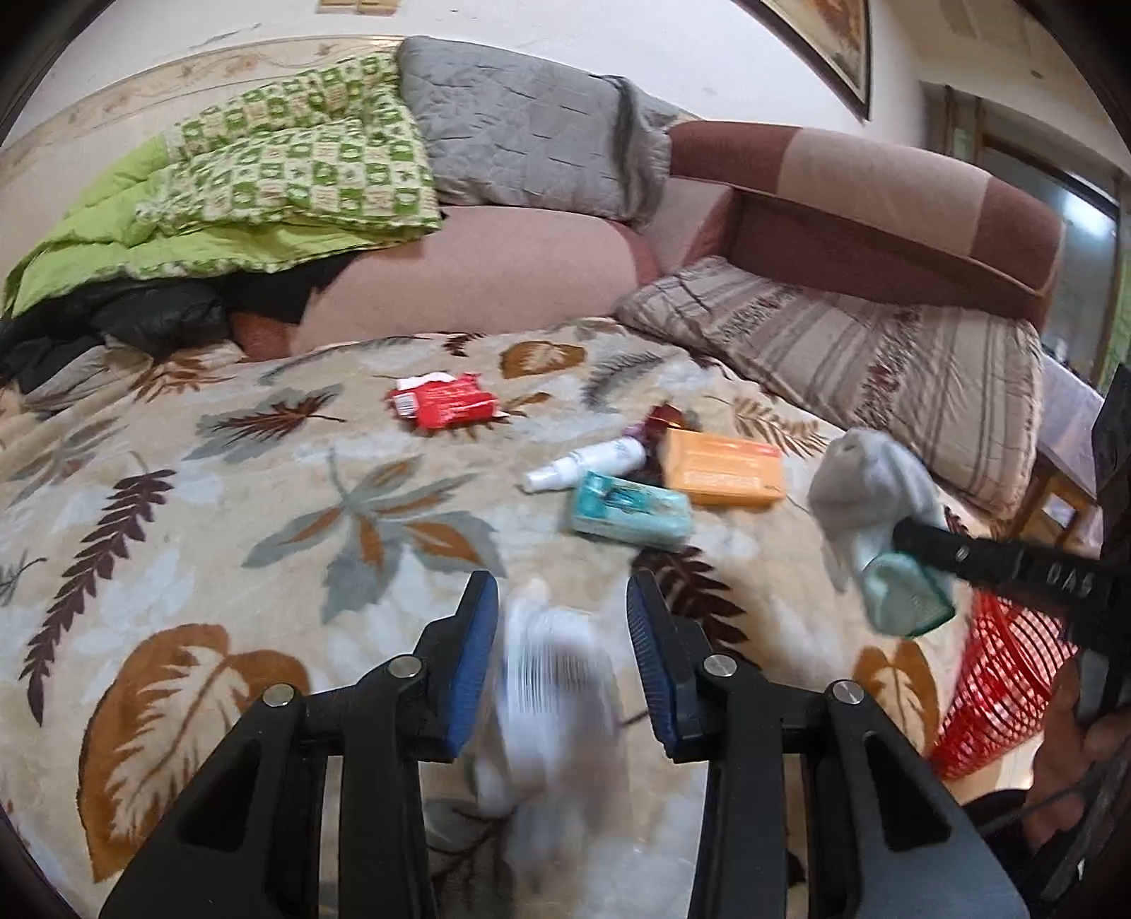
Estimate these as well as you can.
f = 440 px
* **range to the green quilt located at <284, 168>:** 38.7 centimetres
* **the grey pillow located at <538, 133> or the white spray bottle located at <586, 464> in front:** The white spray bottle
* **the teal packet located at <628, 509> camera depth:** 27.1 centimetres
* **required jaw opening for the orange box located at <727, 467>:** 5.6 centimetres
* **which farther the red packet located at <444, 403> vs the striped pillow located at <850, 355>:** The striped pillow
